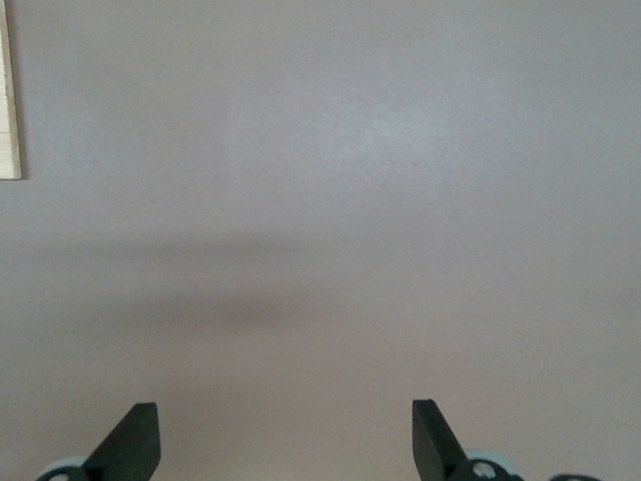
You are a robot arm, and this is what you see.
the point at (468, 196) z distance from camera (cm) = 63.2
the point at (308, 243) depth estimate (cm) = 63.7
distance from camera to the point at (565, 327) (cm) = 66.2
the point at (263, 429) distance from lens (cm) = 67.5
